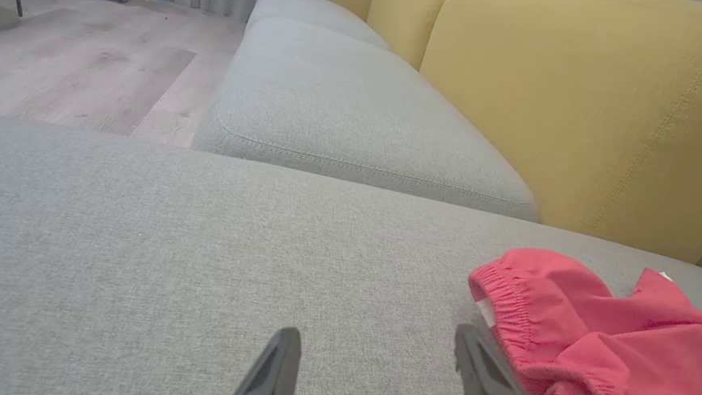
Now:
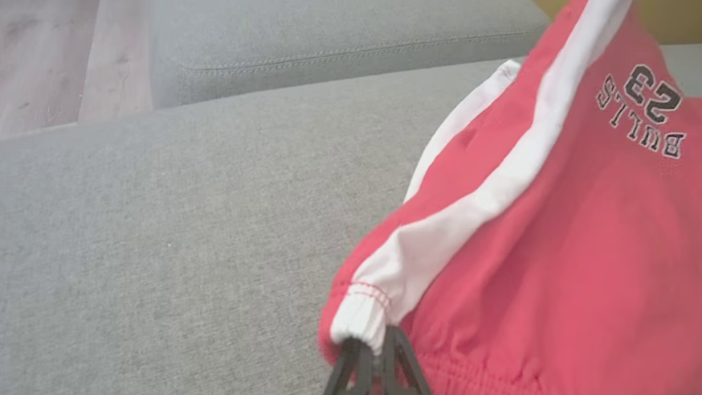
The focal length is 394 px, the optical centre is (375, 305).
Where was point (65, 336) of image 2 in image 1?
[13, 268]
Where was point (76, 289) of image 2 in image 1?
[44, 238]
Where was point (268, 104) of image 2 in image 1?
[276, 173]
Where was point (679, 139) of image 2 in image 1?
hidden
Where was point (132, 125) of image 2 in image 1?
[159, 149]
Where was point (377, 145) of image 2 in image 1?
[346, 227]
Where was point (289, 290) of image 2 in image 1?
[220, 300]
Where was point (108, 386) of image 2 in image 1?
[26, 316]
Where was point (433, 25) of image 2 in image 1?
[437, 171]
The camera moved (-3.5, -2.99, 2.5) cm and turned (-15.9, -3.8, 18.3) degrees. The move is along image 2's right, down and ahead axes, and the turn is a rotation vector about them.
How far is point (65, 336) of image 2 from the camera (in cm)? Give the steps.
In image 1: (13, 268)
Lens distortion: too large to triangulate
Estimated depth ≈ 17.3 cm
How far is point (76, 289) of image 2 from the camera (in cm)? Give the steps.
In image 1: (44, 238)
Lens distortion: too large to triangulate
Estimated depth ≈ 18.8 cm
